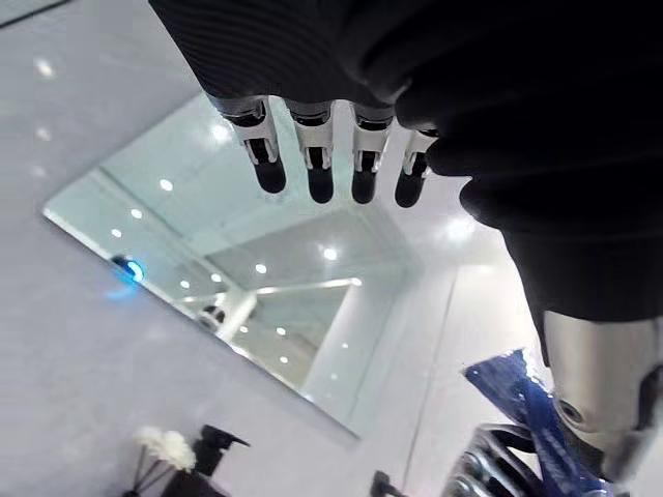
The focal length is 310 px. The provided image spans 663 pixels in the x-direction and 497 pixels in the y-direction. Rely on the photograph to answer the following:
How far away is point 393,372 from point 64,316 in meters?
0.815

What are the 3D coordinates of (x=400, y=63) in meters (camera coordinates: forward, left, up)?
(0.058, -0.011, 0.036)

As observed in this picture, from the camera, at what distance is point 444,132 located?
6.7 cm

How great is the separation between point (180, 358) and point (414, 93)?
2.083 feet

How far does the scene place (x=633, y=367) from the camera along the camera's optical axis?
0.076 meters

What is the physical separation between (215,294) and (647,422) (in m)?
0.678

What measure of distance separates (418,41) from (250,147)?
0.107m

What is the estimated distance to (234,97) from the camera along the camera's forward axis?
0.304 ft

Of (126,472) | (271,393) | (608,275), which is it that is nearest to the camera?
(608,275)

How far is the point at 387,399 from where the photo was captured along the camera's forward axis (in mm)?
936

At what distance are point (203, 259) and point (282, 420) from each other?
390 mm

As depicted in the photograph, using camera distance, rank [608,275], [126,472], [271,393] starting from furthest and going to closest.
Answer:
[271,393], [126,472], [608,275]

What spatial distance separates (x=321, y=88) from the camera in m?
0.086

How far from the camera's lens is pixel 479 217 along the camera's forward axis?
0.253ft

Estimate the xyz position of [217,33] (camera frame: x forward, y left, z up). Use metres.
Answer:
(0.072, 0.028, 0.051)

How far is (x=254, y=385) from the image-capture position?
0.661 m

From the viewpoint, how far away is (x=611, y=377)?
79mm

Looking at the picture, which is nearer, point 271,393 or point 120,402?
point 120,402

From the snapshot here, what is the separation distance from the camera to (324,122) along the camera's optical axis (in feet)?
0.455

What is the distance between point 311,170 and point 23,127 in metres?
0.659

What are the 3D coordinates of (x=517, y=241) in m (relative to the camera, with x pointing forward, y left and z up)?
(0.073, -0.041, 0.004)

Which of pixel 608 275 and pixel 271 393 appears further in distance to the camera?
pixel 271 393

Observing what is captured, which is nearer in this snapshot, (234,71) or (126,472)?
(234,71)
